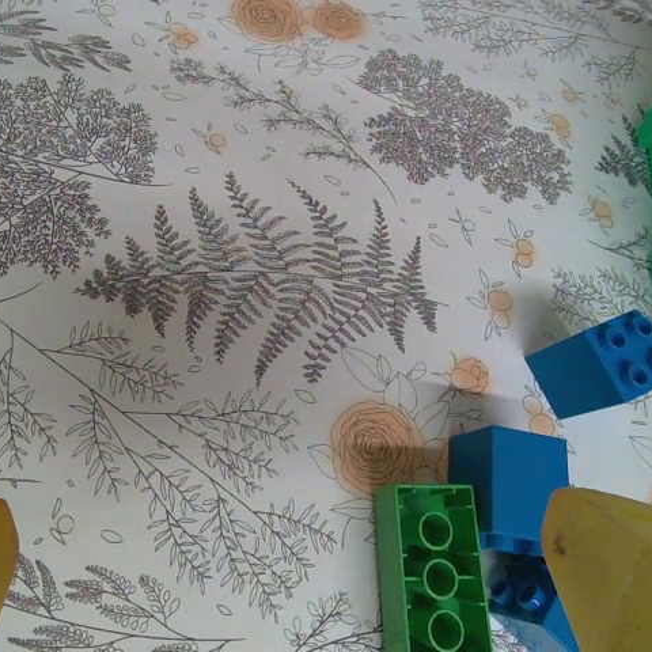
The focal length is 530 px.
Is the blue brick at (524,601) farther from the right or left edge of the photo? Left.
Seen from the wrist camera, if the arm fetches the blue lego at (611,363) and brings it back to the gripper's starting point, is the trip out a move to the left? No.
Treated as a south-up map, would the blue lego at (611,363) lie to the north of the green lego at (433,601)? No.
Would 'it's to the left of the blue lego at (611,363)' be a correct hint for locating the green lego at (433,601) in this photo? Yes.
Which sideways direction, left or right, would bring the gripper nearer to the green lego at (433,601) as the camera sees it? Right.
